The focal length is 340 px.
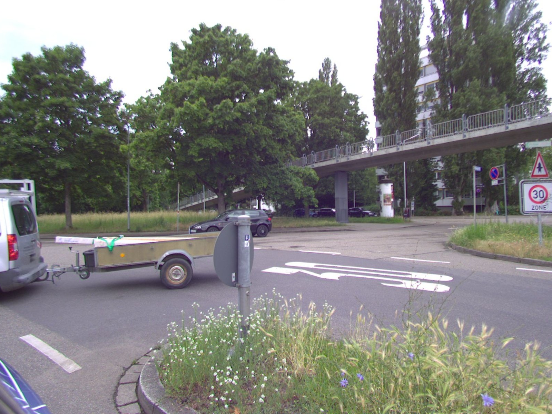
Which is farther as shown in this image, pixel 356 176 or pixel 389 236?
pixel 356 176

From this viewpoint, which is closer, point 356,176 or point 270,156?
point 270,156

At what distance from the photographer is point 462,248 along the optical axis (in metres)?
11.5

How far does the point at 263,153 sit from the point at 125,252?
1697cm

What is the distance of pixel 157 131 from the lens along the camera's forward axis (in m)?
19.0

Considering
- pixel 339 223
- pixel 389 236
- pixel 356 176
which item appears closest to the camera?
pixel 389 236

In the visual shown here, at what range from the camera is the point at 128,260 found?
244 inches

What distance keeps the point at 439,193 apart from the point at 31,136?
54538mm

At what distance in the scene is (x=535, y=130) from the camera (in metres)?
18.2

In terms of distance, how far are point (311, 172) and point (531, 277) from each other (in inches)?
814

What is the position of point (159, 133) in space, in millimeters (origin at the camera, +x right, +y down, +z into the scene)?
(-6392, -3928, 19129)

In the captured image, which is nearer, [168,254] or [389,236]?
[168,254]

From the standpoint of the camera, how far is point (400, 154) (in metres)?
24.3

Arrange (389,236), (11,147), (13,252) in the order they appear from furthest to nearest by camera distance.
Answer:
(11,147) > (389,236) > (13,252)

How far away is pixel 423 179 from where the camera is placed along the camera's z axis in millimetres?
51468

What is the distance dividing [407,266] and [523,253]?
3.82 m

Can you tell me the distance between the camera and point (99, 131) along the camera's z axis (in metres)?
21.3

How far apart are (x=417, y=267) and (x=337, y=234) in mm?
10754

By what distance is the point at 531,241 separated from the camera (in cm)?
991

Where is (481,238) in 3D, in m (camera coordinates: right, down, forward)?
(6.78, 1.01, 11.19)

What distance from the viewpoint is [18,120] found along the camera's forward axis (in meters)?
20.9

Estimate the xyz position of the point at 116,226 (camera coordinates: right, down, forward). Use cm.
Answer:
(-1196, 142, 2614)

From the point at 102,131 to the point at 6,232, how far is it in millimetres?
17781
